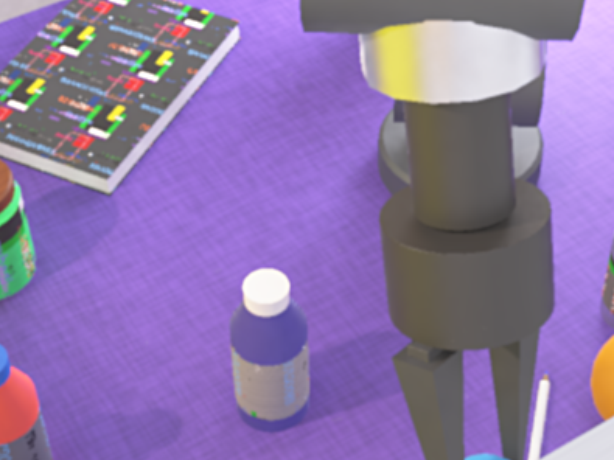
extra camera distance the book located at (97, 84) compared to the bottle located at (269, 355) (centimetres): 29.8
less depth (the point at (552, 148) vs the point at (411, 445)): point at (411, 445)
the point at (103, 191) z-depth (centimetres): 119.5
viewer distance to the point at (316, 128) (centimetres): 124.7
viewer distance to the point at (31, 314) (centimetres): 110.6
depth reading for the point at (610, 274) (centimetres): 105.9
